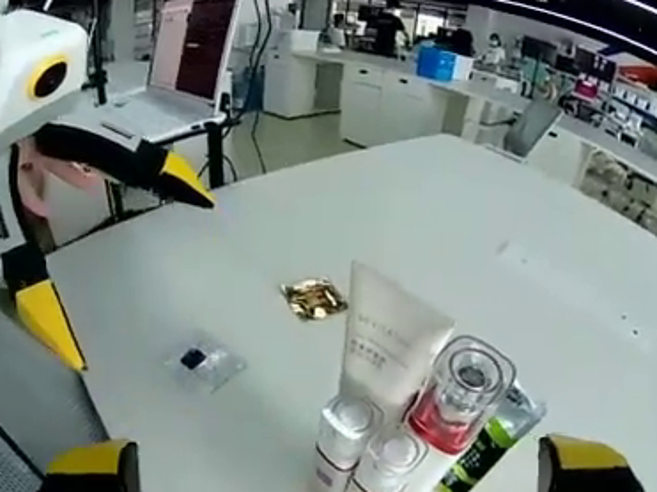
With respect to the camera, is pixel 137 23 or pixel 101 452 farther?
pixel 137 23

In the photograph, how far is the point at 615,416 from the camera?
298 mm

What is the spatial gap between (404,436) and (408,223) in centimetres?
46.4

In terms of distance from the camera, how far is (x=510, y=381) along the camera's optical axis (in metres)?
0.155

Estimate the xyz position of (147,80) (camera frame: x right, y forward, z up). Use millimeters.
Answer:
(-429, 756, 402)

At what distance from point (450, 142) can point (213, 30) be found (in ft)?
2.556

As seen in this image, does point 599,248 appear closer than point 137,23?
Yes

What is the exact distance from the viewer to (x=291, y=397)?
0.317 metres

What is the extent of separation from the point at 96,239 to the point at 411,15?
239.72 inches

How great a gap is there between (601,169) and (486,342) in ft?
14.175

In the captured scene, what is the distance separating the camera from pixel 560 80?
4.148m

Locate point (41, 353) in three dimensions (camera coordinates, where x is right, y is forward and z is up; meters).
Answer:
(-0.322, 0.314, -0.111)

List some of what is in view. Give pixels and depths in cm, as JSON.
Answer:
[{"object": "white table", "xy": [627, 384], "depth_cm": 33.6}]

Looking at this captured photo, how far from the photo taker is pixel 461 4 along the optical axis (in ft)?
15.635

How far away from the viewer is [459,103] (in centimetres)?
283.7

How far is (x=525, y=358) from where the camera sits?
1.228 ft

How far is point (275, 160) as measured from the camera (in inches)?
108.62

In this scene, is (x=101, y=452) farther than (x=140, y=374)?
No
